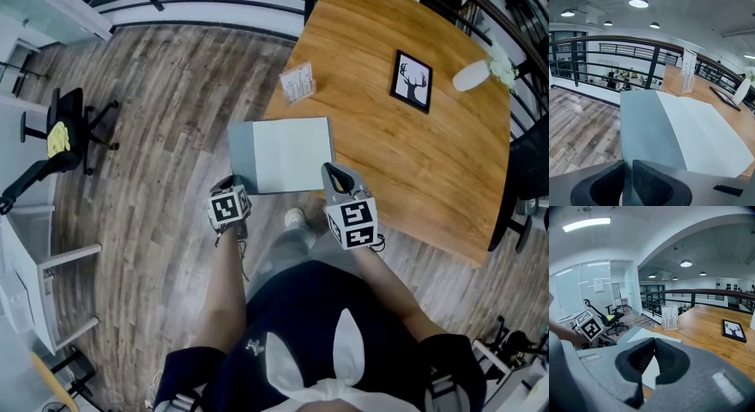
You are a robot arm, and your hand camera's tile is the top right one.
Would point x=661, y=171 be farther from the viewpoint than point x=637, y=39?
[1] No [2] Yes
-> [1] No
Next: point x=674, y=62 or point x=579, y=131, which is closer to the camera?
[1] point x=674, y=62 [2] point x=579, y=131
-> [2] point x=579, y=131
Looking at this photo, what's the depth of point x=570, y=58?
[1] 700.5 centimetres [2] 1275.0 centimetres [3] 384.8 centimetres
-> [3] 384.8 centimetres
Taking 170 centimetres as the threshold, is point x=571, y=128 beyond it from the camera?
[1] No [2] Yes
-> [1] No
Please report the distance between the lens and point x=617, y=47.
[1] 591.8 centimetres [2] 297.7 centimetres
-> [1] 591.8 centimetres
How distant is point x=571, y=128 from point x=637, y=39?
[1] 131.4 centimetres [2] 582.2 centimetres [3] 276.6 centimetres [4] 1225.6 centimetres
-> [1] 131.4 centimetres
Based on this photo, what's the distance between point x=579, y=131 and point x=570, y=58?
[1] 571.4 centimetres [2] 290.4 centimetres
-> [1] 571.4 centimetres
